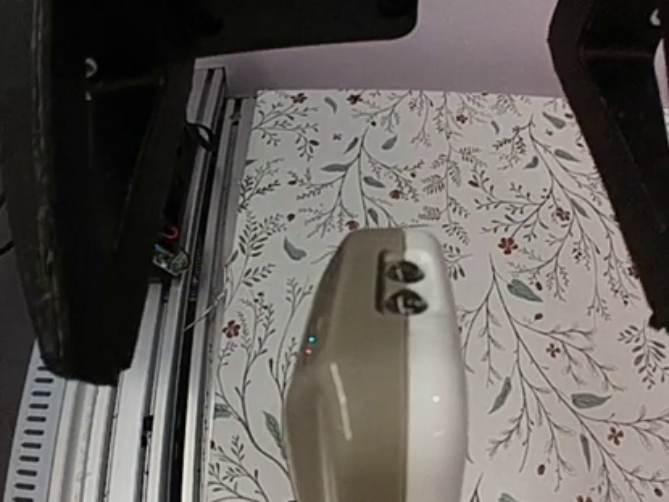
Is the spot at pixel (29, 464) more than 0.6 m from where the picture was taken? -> no
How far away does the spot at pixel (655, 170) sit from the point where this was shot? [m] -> Depth: 0.074 m.
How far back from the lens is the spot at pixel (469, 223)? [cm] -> Roughly 49.7 cm from the viewpoint.
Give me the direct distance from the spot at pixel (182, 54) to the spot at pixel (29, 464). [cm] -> roughly 38.0 cm
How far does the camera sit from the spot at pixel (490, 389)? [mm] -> Approximately 396 mm.
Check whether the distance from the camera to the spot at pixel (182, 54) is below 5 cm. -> no
